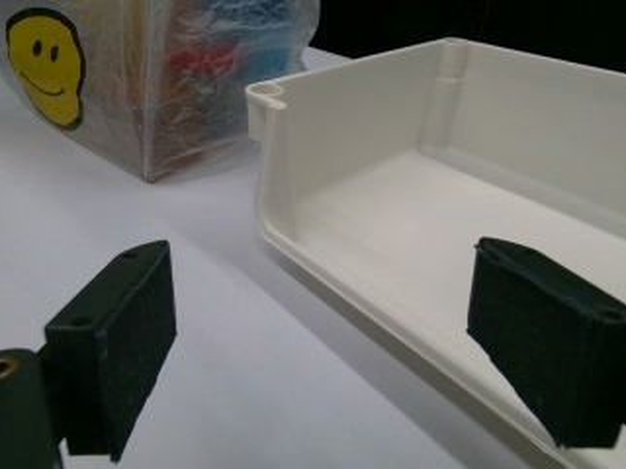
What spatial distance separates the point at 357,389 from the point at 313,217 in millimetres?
117

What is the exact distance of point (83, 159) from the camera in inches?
12.18

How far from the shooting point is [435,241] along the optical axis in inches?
9.98

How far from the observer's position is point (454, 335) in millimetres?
199

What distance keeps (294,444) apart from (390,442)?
1.38 inches

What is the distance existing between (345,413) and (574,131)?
0.781 feet

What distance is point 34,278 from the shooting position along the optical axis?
0.684 ft

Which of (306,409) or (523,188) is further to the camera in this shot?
(523,188)

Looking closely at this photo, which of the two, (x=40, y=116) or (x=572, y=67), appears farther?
(x=40, y=116)

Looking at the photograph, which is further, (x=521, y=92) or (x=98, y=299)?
(x=521, y=92)

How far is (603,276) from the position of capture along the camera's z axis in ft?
0.786

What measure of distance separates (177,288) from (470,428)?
14.4 centimetres

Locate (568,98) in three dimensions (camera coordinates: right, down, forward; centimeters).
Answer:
(16.2, -8.7, 28.0)

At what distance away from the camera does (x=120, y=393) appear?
68 millimetres

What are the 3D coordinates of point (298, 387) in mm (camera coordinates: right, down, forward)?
(-6, 62, 171)

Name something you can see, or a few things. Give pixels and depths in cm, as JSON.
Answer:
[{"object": "bag", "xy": [137, 79], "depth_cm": 25.3}]

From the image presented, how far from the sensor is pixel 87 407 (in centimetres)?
6.5

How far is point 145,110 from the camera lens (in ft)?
0.846
